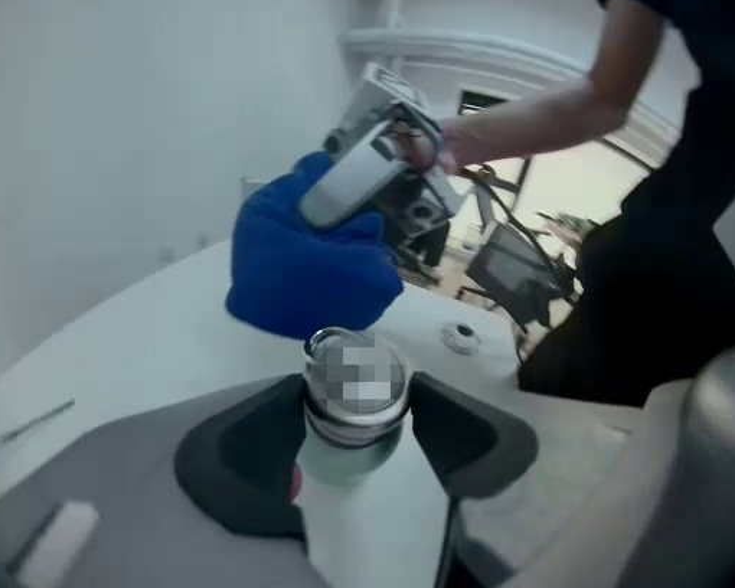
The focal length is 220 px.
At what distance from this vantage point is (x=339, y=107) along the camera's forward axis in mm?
1699

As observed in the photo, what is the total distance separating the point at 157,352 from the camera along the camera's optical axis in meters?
0.20

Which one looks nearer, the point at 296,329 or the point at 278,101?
the point at 296,329

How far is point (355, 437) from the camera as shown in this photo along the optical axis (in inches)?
3.33

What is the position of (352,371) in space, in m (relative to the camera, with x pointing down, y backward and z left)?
(0.032, -0.087, 0.006)

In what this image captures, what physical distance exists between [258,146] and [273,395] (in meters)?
1.70

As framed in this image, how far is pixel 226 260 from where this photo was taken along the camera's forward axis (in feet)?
1.22

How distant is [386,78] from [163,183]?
1309 millimetres

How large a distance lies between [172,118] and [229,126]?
1.217 ft

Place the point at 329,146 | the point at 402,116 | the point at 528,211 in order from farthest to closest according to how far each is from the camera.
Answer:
1. the point at 528,211
2. the point at 329,146
3. the point at 402,116

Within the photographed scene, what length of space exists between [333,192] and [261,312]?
0.238ft

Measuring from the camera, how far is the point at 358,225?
120mm

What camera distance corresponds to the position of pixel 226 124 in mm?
906

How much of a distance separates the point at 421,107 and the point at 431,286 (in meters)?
2.02

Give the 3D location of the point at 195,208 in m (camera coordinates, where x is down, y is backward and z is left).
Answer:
(-0.494, -1.014, 1.035)

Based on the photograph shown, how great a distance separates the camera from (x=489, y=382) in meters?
0.26

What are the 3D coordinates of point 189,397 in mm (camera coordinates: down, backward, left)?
(115, -180, 183)

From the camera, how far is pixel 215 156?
959mm

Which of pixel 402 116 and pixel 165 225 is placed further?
pixel 165 225

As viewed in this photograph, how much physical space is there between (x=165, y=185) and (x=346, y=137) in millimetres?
1282

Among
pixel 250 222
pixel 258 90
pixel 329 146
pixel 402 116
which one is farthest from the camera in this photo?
pixel 258 90

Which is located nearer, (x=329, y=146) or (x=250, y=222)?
(x=250, y=222)

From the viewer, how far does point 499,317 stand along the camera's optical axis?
14.68 inches
